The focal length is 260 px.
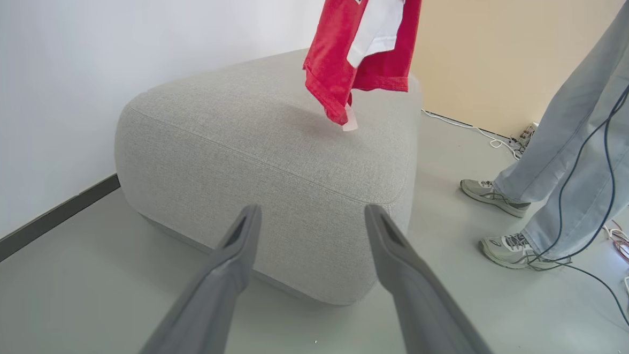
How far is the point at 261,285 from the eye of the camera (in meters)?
0.585

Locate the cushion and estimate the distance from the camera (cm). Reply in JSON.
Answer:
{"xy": [262, 140], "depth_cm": 40.7}

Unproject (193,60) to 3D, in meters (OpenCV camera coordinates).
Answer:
(-0.373, -0.360, 0.811)

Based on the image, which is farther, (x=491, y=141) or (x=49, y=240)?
(x=491, y=141)

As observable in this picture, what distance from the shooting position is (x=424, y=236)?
2.697ft

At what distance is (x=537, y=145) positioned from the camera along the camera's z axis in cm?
83.7

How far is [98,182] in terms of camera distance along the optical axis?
2.215ft

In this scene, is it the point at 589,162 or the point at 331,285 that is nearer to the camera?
the point at 331,285

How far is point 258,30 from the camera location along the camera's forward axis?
1.071 meters

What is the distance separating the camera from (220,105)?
1.474 ft

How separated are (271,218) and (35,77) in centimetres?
51.6

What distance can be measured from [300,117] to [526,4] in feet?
5.341

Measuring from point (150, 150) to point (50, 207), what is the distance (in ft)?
1.225

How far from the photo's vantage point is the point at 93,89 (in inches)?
22.49

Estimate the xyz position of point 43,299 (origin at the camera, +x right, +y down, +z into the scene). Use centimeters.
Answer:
(-51.2, 23.1, 47.6)

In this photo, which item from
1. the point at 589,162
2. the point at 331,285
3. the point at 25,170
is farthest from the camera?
the point at 589,162

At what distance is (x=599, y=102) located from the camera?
61.6 cm

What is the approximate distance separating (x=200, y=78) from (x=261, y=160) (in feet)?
0.879
